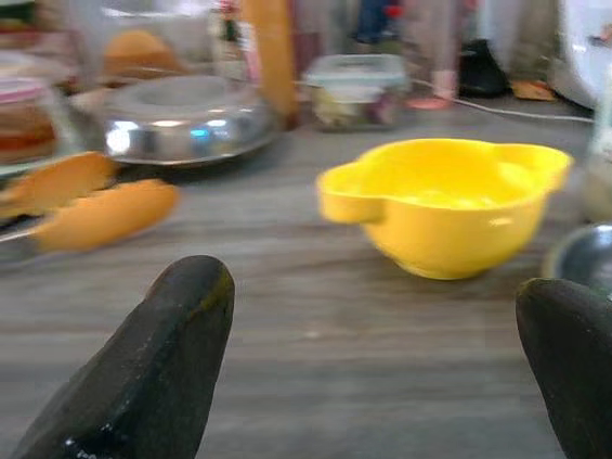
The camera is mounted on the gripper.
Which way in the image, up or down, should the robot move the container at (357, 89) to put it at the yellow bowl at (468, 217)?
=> Down.
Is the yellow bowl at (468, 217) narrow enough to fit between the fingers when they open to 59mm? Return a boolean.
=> False
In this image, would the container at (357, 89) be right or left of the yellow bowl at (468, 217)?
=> Left.
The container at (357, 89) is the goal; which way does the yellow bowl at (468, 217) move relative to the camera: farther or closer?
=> Farther.
